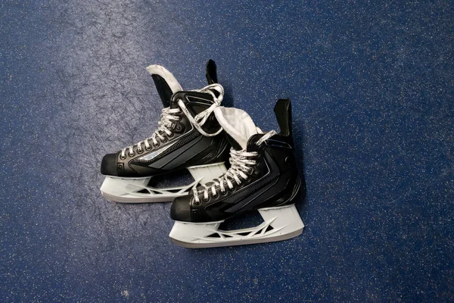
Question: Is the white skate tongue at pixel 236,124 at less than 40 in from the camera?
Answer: no

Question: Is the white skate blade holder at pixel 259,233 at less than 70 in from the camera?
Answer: yes

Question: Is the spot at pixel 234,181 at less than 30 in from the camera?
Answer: no

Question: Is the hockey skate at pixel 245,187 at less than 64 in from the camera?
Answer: yes

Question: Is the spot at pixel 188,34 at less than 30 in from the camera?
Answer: no

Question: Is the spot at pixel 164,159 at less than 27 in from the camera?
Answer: no

